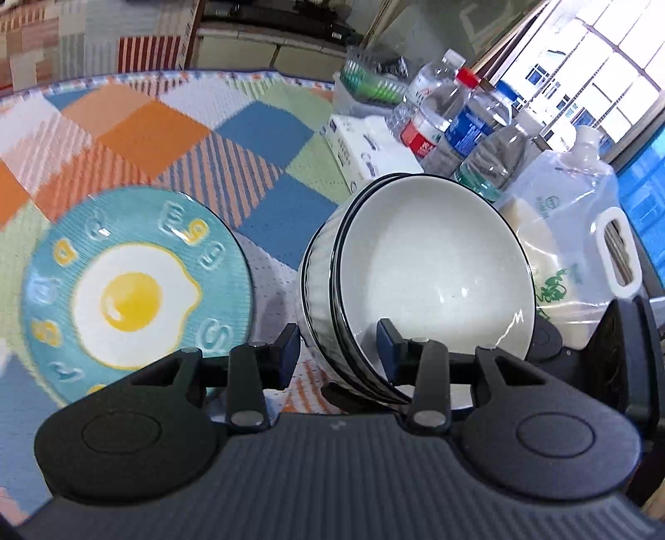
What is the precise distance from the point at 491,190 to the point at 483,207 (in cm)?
19.1

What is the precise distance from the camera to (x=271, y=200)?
355 mm

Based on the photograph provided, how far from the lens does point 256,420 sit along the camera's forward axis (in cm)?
6.0

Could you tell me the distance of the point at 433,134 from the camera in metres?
0.397

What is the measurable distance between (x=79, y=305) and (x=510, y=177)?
0.446 m

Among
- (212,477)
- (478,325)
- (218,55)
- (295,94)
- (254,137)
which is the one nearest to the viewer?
(212,477)

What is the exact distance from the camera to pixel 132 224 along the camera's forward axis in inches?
9.16

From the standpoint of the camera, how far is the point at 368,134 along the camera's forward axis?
42.0 centimetres

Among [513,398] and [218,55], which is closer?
[513,398]

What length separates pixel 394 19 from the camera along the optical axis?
89.2cm

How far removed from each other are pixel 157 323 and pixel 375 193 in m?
0.189

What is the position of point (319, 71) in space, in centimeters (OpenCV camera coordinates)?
(-7.9, -84.7, 123.1)

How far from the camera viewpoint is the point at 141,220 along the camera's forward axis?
0.236m

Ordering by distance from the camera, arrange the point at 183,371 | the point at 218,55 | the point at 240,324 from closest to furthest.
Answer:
1. the point at 183,371
2. the point at 240,324
3. the point at 218,55

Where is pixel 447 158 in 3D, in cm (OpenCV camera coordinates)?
(14.5, -12.9, 37.2)

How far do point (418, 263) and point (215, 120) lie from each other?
37.1 cm

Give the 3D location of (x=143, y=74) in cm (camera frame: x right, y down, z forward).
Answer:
(-33.5, -31.6, 38.9)

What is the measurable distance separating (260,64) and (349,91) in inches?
34.99

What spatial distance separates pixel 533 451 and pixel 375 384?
79 mm

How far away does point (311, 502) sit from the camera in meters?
0.039

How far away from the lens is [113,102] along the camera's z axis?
1.093 ft

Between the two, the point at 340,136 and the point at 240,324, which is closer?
the point at 240,324

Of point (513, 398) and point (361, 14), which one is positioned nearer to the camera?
point (513, 398)
